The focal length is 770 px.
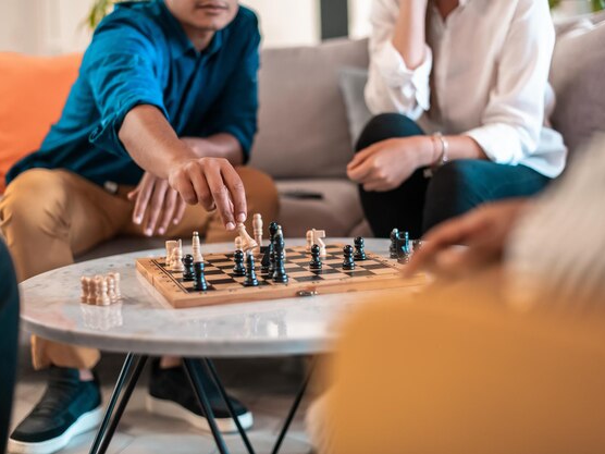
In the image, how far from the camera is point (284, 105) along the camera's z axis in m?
2.90

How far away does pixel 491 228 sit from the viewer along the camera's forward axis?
0.71 m

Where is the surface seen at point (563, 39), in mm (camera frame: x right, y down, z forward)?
(809, -581, 2400)

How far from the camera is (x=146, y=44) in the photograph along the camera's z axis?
2036 mm

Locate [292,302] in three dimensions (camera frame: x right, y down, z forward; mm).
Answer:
(-16, 115, 1187)

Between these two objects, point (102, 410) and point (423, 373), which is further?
point (102, 410)

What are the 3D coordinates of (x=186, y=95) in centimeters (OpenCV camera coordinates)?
(-34, -38, 226)

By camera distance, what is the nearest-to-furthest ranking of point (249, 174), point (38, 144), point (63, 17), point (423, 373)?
point (423, 373)
point (249, 174)
point (38, 144)
point (63, 17)

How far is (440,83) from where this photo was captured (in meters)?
2.21

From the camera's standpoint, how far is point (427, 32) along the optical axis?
7.38ft

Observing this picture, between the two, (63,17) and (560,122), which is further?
(63,17)

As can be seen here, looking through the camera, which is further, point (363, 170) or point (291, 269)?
point (363, 170)

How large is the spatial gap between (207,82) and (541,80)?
0.96m

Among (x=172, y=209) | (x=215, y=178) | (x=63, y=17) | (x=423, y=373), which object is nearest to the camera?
(x=423, y=373)

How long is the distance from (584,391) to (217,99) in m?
2.03

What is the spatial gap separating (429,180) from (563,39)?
0.72m

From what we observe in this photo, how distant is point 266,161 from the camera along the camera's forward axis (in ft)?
9.53

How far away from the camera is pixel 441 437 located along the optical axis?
50 cm

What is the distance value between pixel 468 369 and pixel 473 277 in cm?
11

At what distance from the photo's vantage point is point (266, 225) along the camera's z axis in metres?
2.16

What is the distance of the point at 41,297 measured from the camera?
1238 millimetres

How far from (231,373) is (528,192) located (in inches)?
38.9

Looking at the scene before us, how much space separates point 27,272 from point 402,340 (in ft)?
5.01
